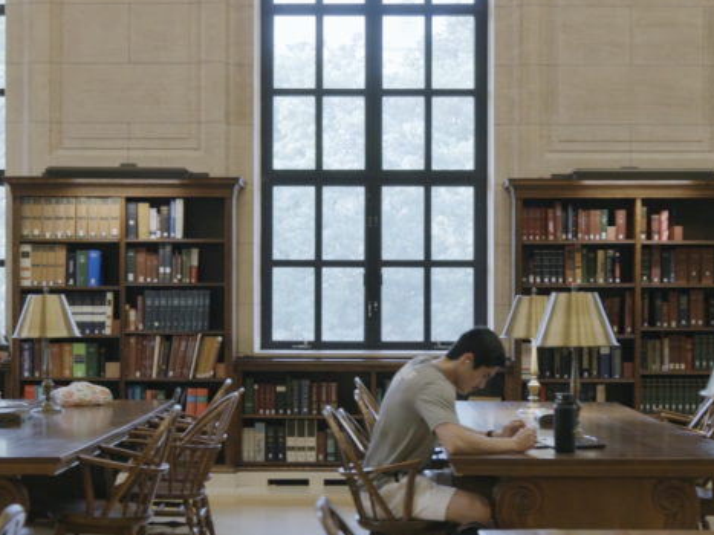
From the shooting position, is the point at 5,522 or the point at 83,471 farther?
the point at 83,471

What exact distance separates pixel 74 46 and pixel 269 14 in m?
1.50

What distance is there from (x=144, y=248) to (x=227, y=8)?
188 cm

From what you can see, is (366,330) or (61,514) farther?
(366,330)

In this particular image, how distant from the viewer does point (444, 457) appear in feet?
18.5

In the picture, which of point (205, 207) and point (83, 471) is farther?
point (205, 207)

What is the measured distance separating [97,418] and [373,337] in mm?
3197

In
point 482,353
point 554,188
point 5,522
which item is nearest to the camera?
point 5,522

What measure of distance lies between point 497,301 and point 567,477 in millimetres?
4208

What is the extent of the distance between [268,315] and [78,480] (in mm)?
2612

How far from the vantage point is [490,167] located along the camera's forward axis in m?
8.54

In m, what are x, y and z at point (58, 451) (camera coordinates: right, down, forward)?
(-1.17, 0.72, 4.46)

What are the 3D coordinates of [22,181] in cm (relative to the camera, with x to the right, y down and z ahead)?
(-235, -60, 797)

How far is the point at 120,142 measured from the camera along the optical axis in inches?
330

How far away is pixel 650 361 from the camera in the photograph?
801 centimetres

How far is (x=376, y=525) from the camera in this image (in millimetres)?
4406

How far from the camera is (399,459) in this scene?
4590 mm

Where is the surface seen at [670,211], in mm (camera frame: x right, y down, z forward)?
(2334, -415, 8376)

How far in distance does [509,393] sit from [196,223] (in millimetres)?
2614

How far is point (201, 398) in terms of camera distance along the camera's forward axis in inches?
315

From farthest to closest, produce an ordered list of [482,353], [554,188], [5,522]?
[554,188]
[482,353]
[5,522]

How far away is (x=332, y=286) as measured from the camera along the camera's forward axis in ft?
28.6

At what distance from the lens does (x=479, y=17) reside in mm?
8757
